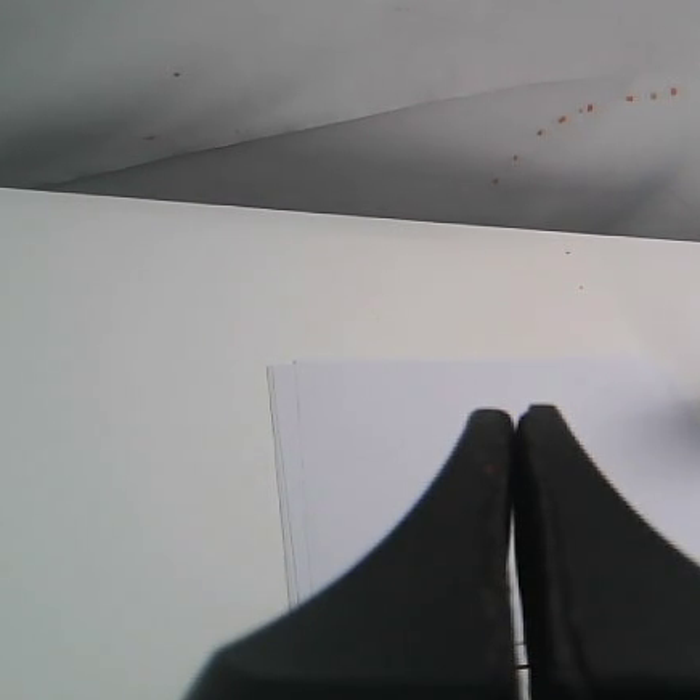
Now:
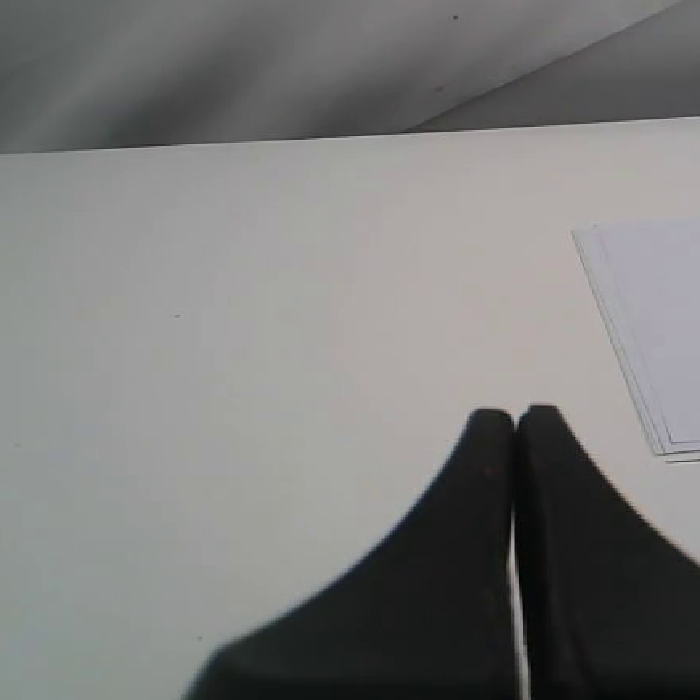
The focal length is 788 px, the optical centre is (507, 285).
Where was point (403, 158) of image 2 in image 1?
[91, 236]
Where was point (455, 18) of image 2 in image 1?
[177, 74]
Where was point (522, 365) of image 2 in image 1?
[182, 553]
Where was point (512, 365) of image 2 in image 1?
[171, 553]
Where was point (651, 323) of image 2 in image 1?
[326, 498]
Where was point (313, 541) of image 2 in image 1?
out of view
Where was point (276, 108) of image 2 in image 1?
out of view
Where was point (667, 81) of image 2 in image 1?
[399, 169]
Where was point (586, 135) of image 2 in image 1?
[306, 232]
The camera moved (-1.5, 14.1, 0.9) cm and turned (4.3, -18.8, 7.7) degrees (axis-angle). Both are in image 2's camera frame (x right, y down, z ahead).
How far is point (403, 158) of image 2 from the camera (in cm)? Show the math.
Match in image 1: (91, 236)
Lens distortion: small
Corrected for the turn = (91, 236) rotated by (-4.3, 18.8, -7.7) degrees = (382, 332)
Disparity in y = 332 - 158 = 174 px
Pixels from centre = 332 - 285 = 47 px
Depth = (focal length * move down - pixels from centre * move ahead) / disparity = (788 * 14.1 - 47 * 0.9) / 174 = (11110.8 - 42.3) / 174 = 11068.5 / 174 = 63.6 cm
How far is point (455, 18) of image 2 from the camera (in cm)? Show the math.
Match in image 1: (177, 74)
Lens distortion: small
Corrected for the turn = (177, 74) rotated by (-4.3, 18.8, -7.7) degrees = (436, 176)
Disparity in y = 176 - 18 = 158 px
Pixels from centre = 176 - 285 = -109 px
Depth = (focal length * move down - pixels from centre * move ahead) / disparity = (788 * 14.1 - (-109) * 0.9) / 158 = (11110.8 - (-98.1)) / 158 = 11208.9 / 158 = 70.9 cm
